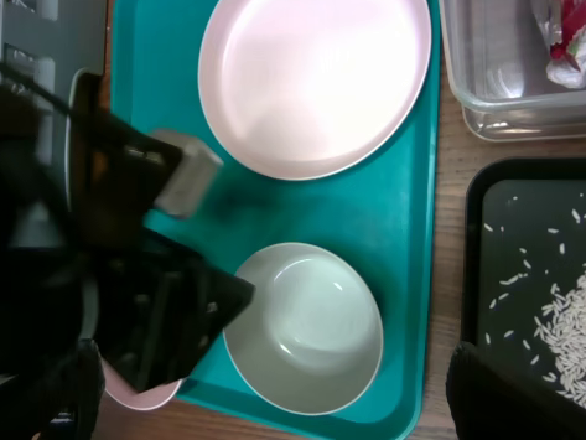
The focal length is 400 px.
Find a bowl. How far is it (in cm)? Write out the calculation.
Pixel: (305, 336)
Opposite edges: (289, 410), (323, 249)
Apparent span = sqrt((323 - 289)^2 + (410 - 249)^2) = 165 px
Actual span ≈ 12.2 cm
Depth = focal length * actual span / apparent span = 400 * 12.2 / 165 = 29.6 cm
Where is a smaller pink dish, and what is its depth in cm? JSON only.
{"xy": [148, 404], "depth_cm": 35.1}
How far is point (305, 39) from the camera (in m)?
0.319
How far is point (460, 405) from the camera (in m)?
0.088
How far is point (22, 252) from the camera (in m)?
0.147
